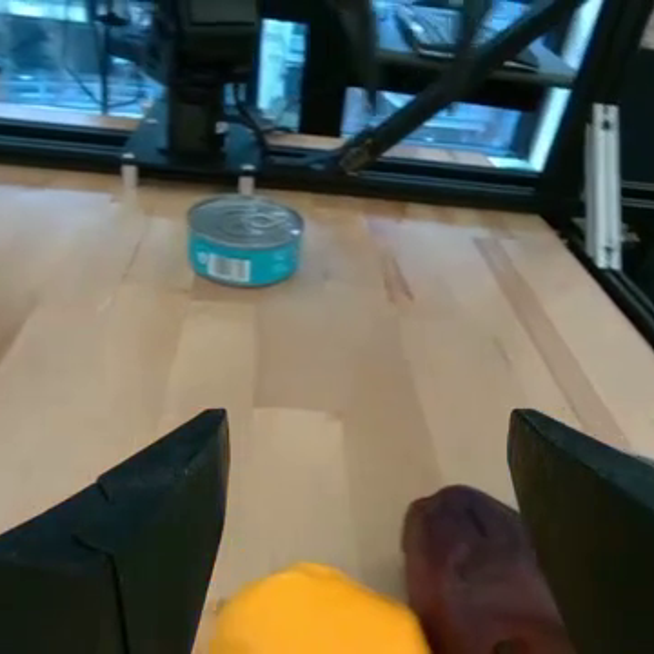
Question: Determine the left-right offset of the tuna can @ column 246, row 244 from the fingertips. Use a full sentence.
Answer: Measured sideways from the fingers, the position of the tuna can @ column 246, row 244 is 0.057 meters left.

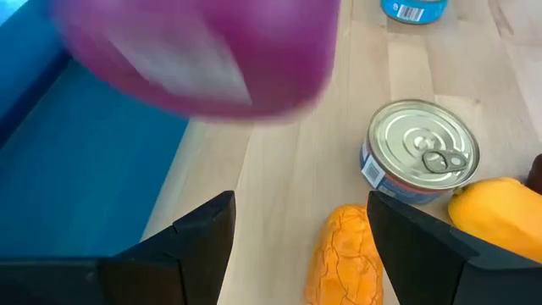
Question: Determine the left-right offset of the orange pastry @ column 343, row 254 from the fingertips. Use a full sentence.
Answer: Measured sideways from the fingers, the position of the orange pastry @ column 343, row 254 is 0.034 meters right.

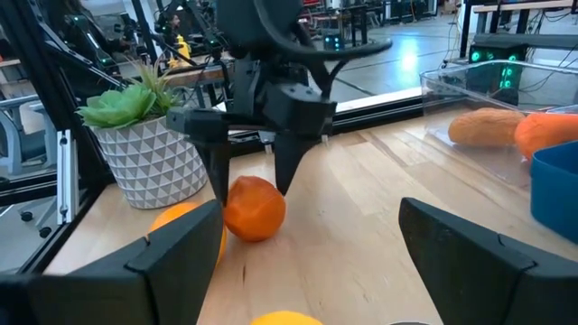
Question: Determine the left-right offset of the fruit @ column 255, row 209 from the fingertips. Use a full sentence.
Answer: Measured sideways from the fingers, the position of the fruit @ column 255, row 209 is 0.045 meters left.

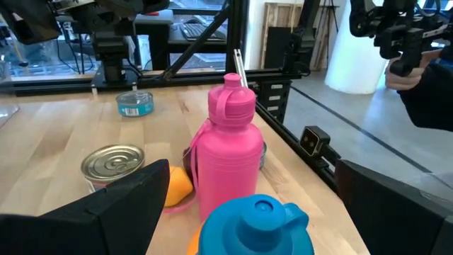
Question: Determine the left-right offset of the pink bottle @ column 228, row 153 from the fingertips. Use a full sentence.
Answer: Measured sideways from the fingers, the position of the pink bottle @ column 228, row 153 is 0.011 meters left.

